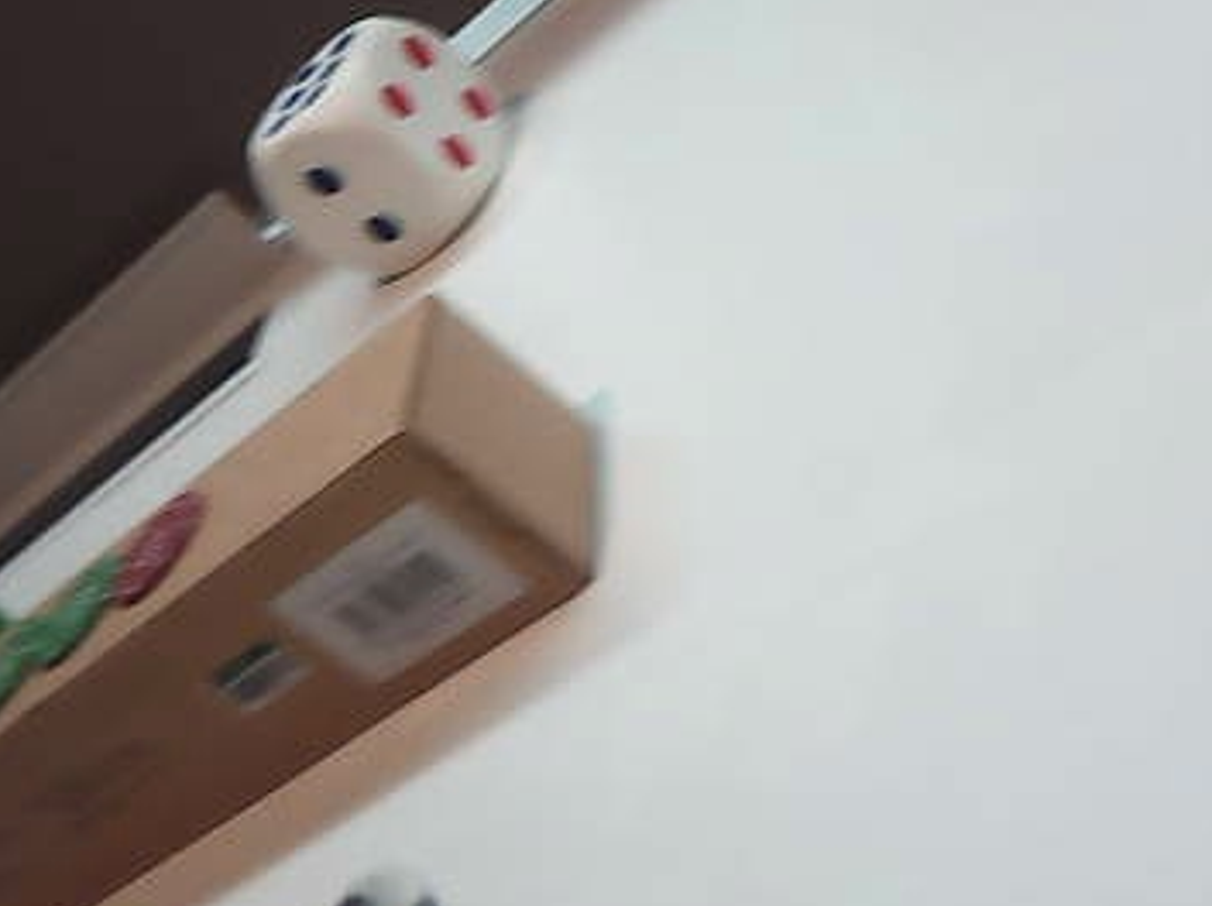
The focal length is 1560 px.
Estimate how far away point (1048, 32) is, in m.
0.418
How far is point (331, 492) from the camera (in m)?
0.396
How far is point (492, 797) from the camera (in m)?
0.377
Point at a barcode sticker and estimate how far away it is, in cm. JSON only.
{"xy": [413, 581], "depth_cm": 41.0}
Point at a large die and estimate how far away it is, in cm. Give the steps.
Location: (382, 145)
Opposite edges: (295, 233), (465, 63)
Size in the image = √((465 - 295)² + (233 - 63)²) = 240 px
Actual size ≈ 10.5 cm
Distance = focal length · actual size / size in the image = 1560 · 10.5 / 240 = 68.2 cm
